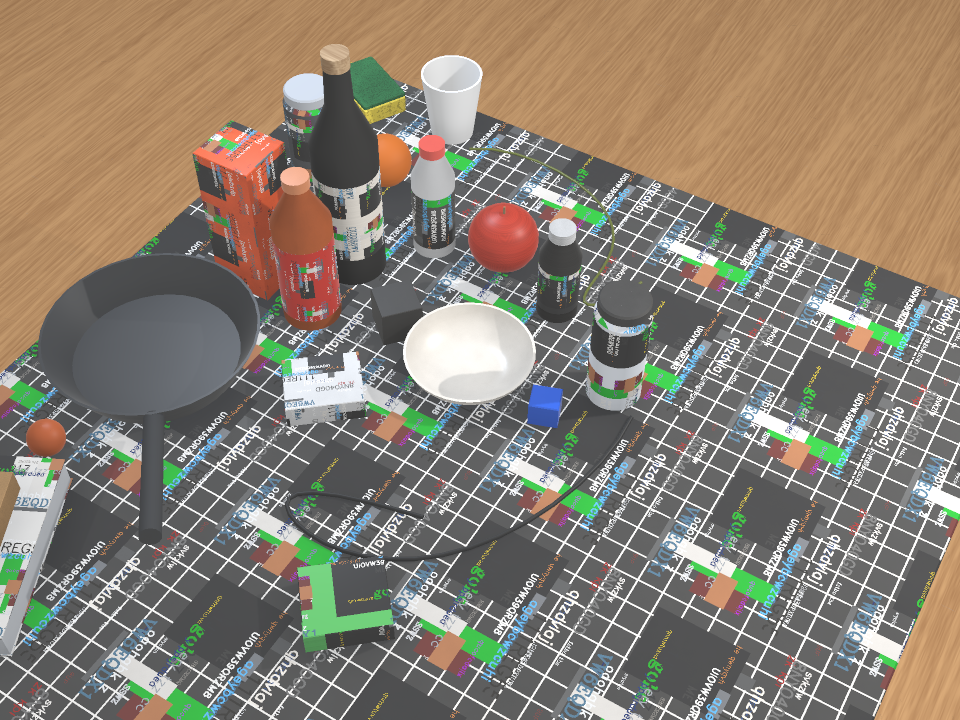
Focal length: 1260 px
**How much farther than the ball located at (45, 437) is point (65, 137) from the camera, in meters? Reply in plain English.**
I'd say 1.67 metres.

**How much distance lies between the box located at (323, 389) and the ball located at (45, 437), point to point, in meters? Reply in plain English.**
Approximately 0.29 metres.

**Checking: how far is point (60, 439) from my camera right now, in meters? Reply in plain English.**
1.31 metres, roughly.

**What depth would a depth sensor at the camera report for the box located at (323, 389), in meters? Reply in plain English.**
It's roughly 1.35 metres from the lens.

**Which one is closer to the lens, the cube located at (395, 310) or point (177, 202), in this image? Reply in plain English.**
Looks like the cube located at (395, 310).

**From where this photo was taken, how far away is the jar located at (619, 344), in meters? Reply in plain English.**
Maybe 1.28 metres.

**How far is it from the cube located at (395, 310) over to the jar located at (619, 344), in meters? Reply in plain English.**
Roughly 0.27 metres.

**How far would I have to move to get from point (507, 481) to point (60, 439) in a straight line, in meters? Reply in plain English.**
Estimated: 0.47 metres.

